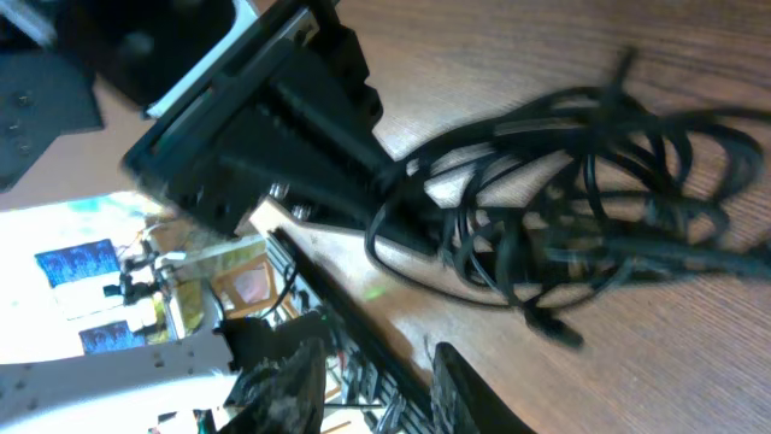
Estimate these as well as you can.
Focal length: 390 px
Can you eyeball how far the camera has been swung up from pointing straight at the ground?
54°
